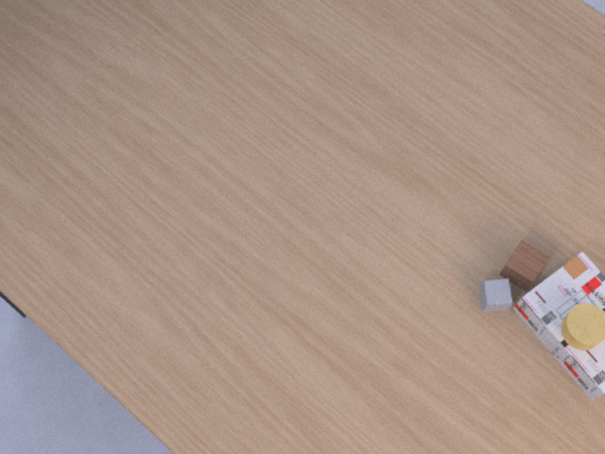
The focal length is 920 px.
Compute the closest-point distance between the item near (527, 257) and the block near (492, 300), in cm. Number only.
0.8
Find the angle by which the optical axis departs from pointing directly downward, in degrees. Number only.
21
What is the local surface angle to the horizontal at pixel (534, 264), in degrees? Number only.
0
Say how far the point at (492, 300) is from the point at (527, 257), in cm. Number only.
6.4
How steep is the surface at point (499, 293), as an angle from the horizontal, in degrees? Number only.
0
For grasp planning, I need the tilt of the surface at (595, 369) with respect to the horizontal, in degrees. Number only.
0
